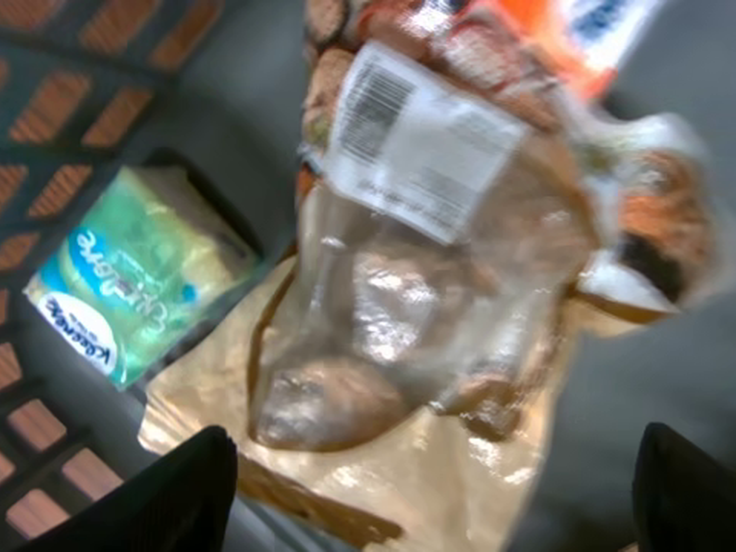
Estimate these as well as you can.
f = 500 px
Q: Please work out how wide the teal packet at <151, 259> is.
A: 70 mm
